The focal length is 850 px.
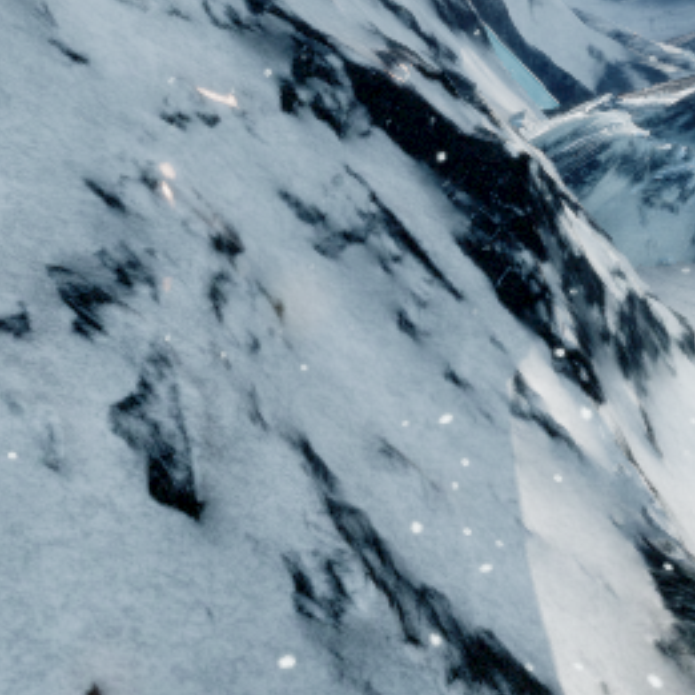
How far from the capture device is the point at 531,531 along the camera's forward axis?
8.46m

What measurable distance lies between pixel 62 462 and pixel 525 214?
394 inches

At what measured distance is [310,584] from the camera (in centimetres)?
519

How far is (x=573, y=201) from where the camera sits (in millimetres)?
19633

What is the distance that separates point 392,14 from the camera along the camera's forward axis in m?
22.3

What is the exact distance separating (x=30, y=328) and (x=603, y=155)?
60.5ft

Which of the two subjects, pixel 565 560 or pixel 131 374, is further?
pixel 565 560

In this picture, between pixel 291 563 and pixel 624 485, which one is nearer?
pixel 291 563

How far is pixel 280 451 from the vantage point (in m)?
6.08

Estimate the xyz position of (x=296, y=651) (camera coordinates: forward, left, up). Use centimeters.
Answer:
(472, 30, -176)

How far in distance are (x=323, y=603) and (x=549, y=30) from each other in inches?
1688

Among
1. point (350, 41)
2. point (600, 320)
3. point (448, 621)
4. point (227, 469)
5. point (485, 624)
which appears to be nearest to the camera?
point (227, 469)

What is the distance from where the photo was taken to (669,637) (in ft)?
28.1

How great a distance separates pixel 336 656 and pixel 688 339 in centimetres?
1568

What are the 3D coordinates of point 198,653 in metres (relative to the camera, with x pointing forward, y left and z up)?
(4.27, 0.80, -1.63)

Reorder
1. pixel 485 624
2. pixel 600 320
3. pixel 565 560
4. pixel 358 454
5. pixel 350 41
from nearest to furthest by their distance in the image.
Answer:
pixel 485 624 < pixel 358 454 < pixel 565 560 < pixel 350 41 < pixel 600 320

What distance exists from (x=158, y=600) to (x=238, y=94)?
23.9ft

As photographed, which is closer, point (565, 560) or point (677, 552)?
point (565, 560)

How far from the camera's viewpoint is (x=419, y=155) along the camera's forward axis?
1268 centimetres

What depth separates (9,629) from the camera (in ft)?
12.0

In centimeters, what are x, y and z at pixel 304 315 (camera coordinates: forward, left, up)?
(834, 46, 25)

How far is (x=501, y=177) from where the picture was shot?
13406 millimetres

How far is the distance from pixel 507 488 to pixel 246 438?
380 cm
